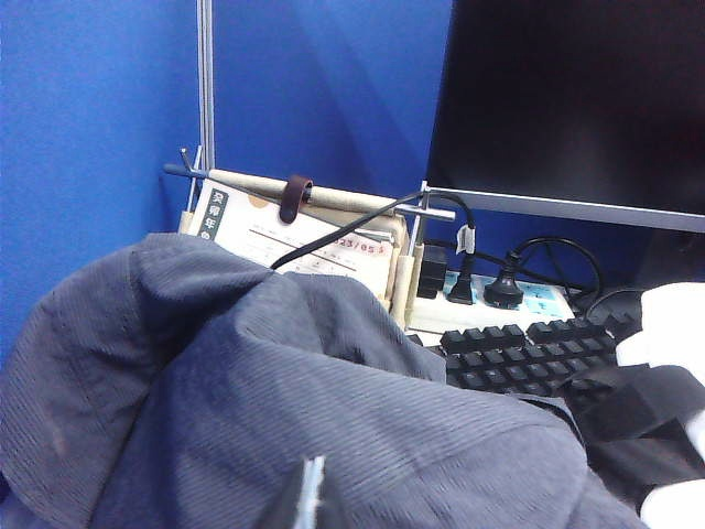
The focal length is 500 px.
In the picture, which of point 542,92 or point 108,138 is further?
point 542,92

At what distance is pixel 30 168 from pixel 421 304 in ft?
1.131

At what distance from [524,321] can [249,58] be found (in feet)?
1.285

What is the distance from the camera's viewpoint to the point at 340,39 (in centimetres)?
51.9

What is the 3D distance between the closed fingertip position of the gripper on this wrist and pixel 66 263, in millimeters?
268

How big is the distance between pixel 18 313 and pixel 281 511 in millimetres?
244

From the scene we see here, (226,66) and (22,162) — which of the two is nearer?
(22,162)

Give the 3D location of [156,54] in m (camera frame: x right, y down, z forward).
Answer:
(-0.164, -0.169, 0.403)

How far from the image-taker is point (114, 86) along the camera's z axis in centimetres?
33.9

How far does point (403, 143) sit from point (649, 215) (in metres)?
0.254

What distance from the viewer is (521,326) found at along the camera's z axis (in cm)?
47.4

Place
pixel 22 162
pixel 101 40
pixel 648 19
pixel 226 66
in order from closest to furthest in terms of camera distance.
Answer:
pixel 22 162, pixel 101 40, pixel 648 19, pixel 226 66

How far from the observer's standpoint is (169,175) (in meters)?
0.453

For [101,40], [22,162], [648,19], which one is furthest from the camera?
[648,19]

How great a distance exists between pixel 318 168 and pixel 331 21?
0.151m

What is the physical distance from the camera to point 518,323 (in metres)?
0.480

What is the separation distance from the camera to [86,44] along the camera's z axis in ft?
0.985

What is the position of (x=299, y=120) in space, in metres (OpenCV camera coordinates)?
(-0.070, -0.161, 0.556)

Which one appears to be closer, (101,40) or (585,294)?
(101,40)

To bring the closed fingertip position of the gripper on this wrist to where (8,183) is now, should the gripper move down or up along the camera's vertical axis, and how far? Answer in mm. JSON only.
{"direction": "up", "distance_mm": 78}

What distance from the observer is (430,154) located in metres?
0.447

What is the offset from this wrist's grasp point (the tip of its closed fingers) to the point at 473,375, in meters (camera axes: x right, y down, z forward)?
(0.093, 0.045, 0.284)

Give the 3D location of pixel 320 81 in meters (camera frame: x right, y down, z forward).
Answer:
(-0.045, -0.198, 0.537)

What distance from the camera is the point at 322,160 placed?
1.874 feet

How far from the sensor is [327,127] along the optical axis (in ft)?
1.826

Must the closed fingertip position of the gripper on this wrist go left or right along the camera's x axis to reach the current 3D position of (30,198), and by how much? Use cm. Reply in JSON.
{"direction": "left", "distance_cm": 16.3}

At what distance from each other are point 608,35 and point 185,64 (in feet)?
1.204
